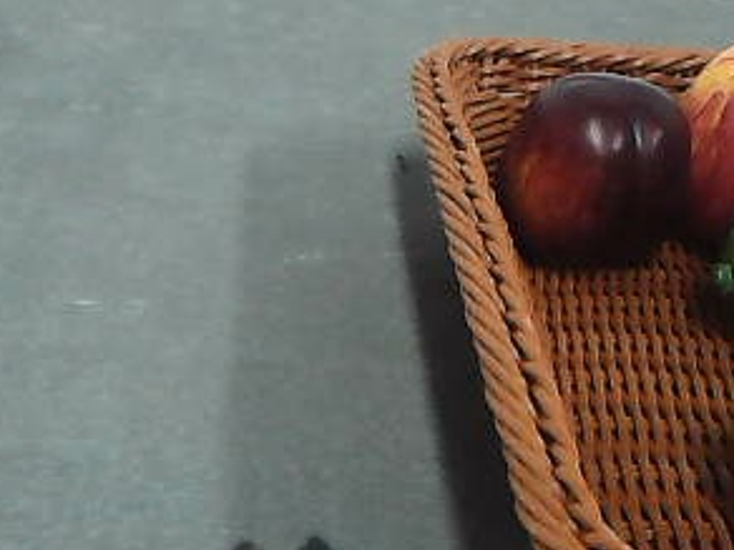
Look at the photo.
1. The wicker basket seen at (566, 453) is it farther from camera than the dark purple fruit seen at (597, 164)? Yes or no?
No
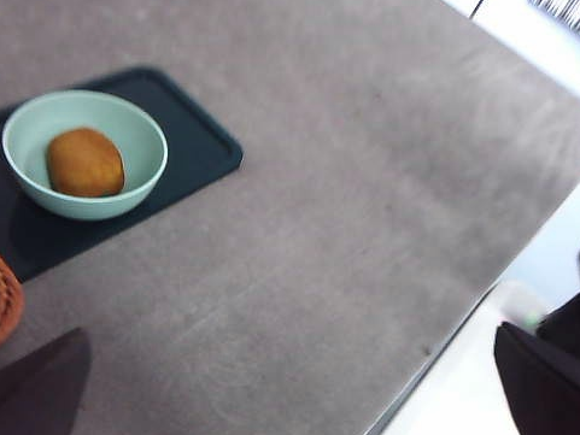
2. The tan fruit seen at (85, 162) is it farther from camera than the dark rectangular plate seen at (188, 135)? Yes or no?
No
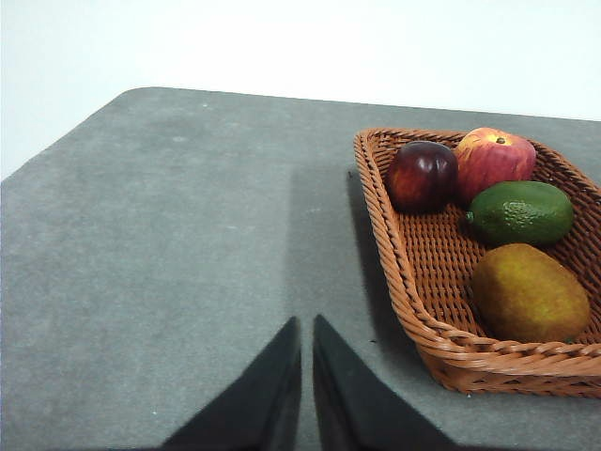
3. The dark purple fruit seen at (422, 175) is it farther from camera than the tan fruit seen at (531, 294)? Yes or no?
Yes
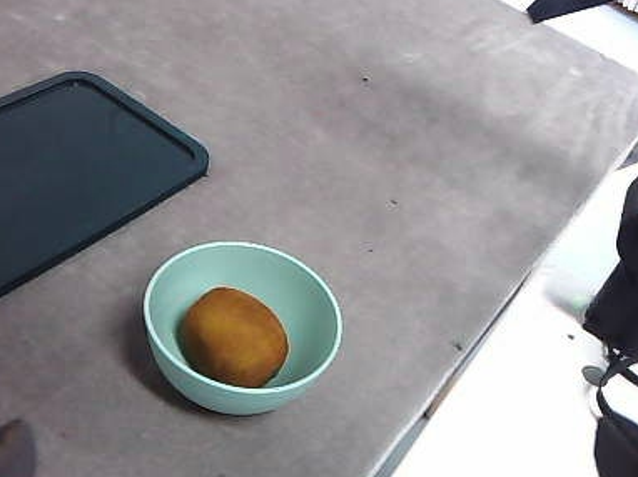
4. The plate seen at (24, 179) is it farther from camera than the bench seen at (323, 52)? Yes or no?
No
